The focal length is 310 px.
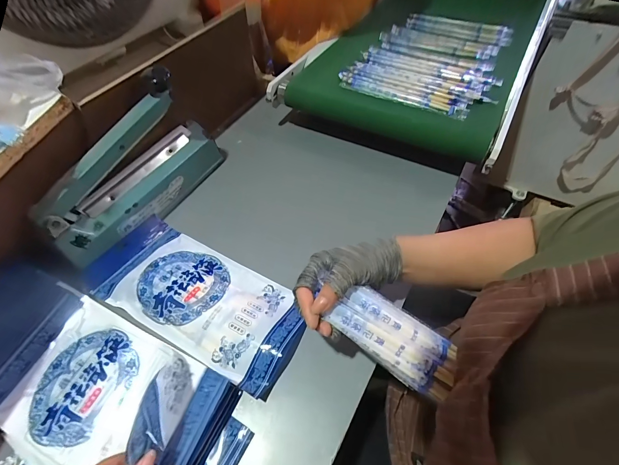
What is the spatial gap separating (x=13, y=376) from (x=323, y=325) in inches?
15.28

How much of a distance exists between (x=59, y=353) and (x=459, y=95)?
72.5 cm

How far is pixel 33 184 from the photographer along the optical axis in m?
0.434

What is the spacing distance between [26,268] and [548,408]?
1.980 ft

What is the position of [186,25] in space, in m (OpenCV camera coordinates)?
(-0.238, -0.399, 0.600)

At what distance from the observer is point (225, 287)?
1.436 feet

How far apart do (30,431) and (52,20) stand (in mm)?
527

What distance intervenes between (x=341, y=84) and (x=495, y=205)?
862 mm

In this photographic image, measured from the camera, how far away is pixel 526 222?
36.8 cm

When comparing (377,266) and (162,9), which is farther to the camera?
(162,9)

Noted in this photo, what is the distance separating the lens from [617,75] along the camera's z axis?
72.8 cm

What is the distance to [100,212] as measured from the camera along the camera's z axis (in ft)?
1.480

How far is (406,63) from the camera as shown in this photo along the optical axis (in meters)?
0.657

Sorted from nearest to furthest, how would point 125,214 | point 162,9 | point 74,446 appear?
point 74,446
point 125,214
point 162,9

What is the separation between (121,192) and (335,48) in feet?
1.723

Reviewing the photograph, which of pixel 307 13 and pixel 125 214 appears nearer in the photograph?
pixel 125 214

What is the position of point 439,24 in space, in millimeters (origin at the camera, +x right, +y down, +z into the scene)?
(243, -388, 579)

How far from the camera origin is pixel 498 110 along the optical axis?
55.0cm

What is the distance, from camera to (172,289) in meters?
0.425

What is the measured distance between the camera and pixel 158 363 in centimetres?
37.8

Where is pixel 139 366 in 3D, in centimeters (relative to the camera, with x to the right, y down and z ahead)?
(-20.7, 16.3, 37.8)

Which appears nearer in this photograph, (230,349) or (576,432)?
(576,432)

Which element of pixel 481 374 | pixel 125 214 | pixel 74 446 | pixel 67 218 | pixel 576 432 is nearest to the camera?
pixel 576 432
